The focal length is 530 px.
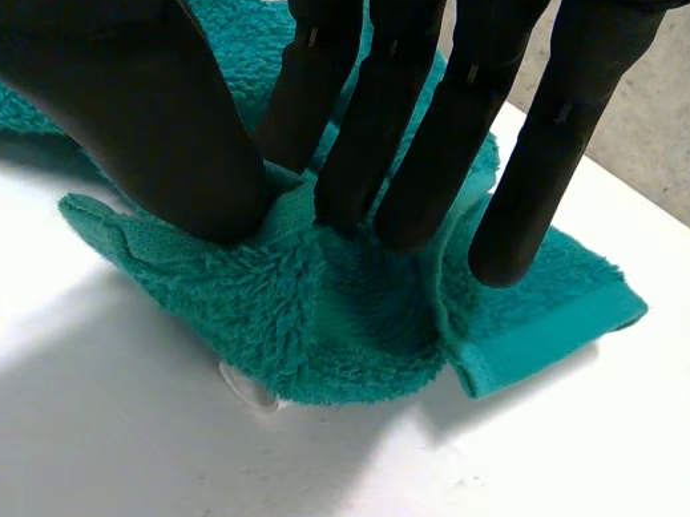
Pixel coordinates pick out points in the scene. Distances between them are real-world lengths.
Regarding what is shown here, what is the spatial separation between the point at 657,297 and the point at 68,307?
1.130 ft

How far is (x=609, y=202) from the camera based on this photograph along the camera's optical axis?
1.586ft

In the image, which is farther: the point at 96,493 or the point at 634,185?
the point at 634,185

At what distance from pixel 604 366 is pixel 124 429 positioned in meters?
0.206

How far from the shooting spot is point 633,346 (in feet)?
0.871

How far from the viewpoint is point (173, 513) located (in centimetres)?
10.5

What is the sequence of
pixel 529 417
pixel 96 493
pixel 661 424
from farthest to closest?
pixel 661 424
pixel 529 417
pixel 96 493

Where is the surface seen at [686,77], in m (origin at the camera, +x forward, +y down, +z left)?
(0.544, -0.186, -0.351)

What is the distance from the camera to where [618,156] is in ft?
1.954

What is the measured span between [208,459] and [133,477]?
1.7 cm

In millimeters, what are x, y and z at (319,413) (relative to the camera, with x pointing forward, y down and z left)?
(139, 41, 7)

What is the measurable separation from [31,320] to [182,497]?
5.6 cm

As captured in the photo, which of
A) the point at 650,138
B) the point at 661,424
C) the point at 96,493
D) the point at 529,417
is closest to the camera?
the point at 96,493

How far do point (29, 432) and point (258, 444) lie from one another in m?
0.049

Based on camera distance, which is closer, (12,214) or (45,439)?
(45,439)

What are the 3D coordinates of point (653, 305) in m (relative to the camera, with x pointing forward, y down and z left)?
(0.323, 0.029, -0.190)

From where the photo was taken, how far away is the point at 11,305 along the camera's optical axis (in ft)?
0.403

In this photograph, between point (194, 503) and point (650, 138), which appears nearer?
point (194, 503)

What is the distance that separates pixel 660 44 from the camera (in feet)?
1.784

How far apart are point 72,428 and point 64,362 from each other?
1.7cm

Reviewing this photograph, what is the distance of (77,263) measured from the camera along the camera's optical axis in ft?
0.456

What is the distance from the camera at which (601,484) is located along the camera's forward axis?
17.6 centimetres

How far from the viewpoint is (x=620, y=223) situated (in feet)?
1.442
